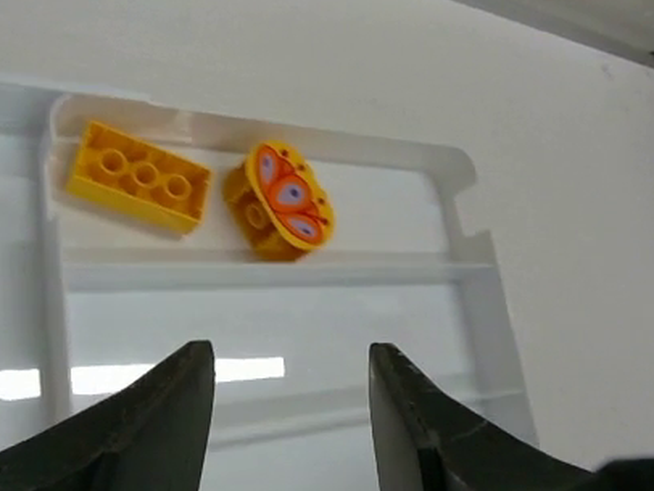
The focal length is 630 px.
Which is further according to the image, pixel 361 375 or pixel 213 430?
pixel 361 375

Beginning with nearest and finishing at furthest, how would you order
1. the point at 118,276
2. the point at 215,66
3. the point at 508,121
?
the point at 118,276 → the point at 215,66 → the point at 508,121

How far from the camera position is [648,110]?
652 mm

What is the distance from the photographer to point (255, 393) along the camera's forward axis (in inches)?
12.59

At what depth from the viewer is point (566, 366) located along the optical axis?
458 millimetres

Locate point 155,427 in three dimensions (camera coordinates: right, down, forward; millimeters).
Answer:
(-26, 28, 95)

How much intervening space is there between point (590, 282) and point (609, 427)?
0.12 metres

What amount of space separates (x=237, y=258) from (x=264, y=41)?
0.15 metres

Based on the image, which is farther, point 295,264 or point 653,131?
point 653,131

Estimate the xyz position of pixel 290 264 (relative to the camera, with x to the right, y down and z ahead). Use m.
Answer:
(-0.020, 0.011, 0.342)

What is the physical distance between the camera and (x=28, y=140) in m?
0.30

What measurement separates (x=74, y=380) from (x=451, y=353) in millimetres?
229

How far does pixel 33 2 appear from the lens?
0.33 m

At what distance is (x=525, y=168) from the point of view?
50.7 centimetres

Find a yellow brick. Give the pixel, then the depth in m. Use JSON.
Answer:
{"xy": [137, 177], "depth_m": 0.310}

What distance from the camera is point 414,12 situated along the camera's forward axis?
1.626 ft

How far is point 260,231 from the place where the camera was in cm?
34.1

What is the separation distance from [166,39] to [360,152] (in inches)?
5.11
